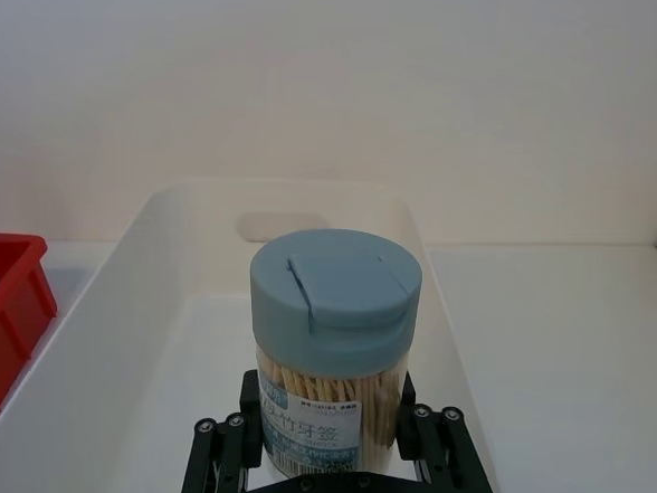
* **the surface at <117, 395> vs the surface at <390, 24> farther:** surface at <390, 24>
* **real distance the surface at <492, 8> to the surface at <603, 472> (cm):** 34
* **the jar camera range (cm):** 10
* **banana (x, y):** No banana in this image.
